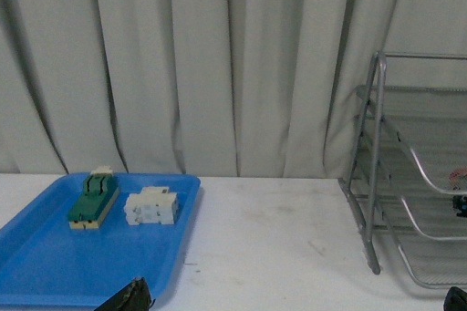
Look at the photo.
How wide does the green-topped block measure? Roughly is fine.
5 cm
